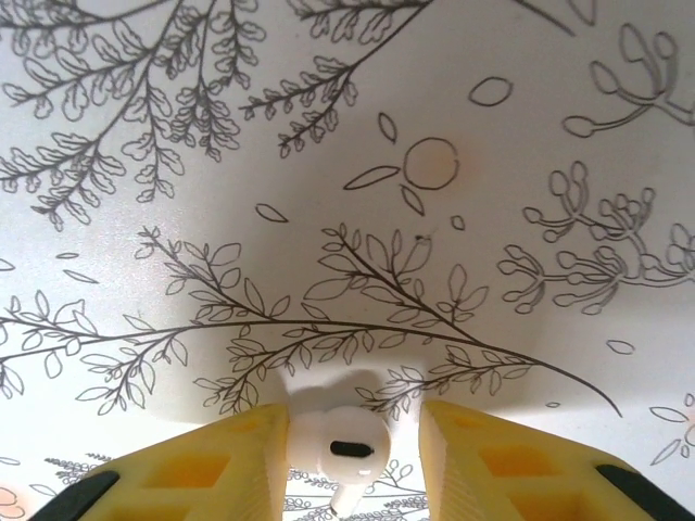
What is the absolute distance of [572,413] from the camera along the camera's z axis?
0.321ft

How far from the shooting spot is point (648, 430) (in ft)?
0.334

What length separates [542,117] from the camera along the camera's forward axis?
0.066m

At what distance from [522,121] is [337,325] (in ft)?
0.160

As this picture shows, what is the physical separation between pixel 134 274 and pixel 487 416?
71mm

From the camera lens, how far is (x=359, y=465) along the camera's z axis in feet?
0.289

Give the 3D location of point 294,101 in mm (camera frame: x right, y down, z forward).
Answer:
(-8, -24, 64)

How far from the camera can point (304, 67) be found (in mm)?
62

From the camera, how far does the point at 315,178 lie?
70 millimetres

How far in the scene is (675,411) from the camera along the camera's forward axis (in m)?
0.099

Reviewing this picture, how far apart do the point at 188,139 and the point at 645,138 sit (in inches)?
2.89

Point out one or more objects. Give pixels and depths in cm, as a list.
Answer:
- white earbud [335,432]: 8.9 cm

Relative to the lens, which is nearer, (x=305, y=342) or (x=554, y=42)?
(x=554, y=42)

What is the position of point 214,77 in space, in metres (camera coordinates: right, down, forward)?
(-0.020, -0.027, 0.062)

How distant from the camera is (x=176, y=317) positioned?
8.2cm

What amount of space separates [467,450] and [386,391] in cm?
2.7
